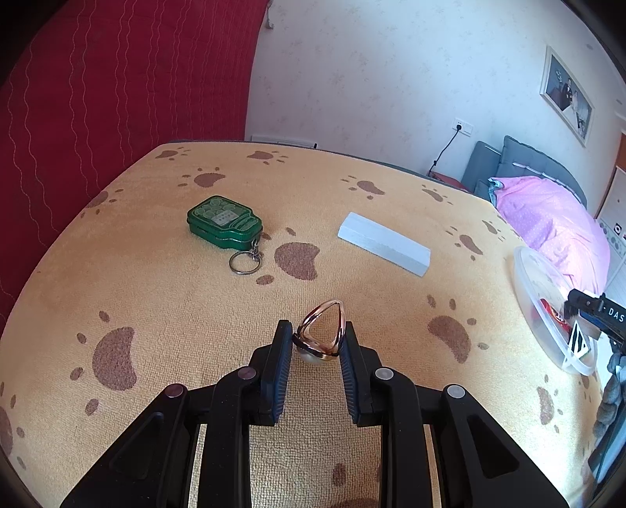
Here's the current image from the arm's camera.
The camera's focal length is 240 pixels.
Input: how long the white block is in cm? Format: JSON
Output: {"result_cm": 9.0}
